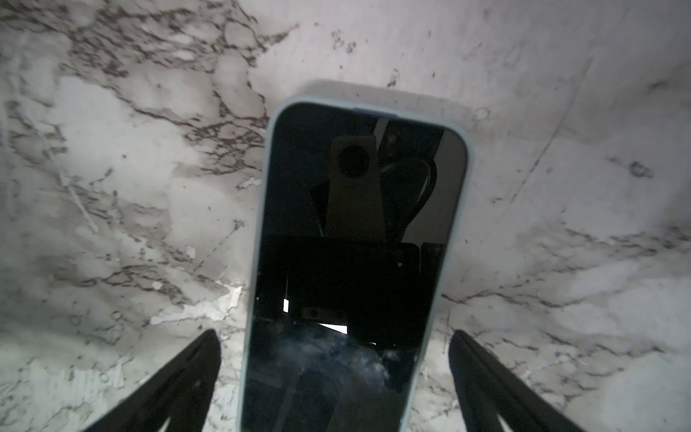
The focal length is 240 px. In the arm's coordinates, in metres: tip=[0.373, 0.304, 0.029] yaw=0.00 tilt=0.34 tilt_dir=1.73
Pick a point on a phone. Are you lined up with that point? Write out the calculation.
Phone: at (355, 262)
Where the gripper would land: (333, 332)
Gap right in the picture ≈ 0.008 m
Gap up in the picture ≈ 0.029 m
Picture right, in the arm's axes = (cos(yaw), sin(yaw)) = (cos(0.00), sin(0.00)) = (1.000, 0.000)
Picture up, in the arm's axes = (-sin(yaw), cos(yaw)) = (0.000, 1.000)
Move = gap right × picture right + gap up × picture up = 0.008 × (1.000, 0.000) + 0.029 × (0.000, 1.000) = (0.008, 0.029) m
New position = tip + move = (0.373, 0.304) + (0.008, 0.029) = (0.381, 0.333) m
Length of the move = √(0.008² + 0.029²) = 0.030 m
Lined up (within 0.02 m)? 0.030 ≥ 0.02, so no
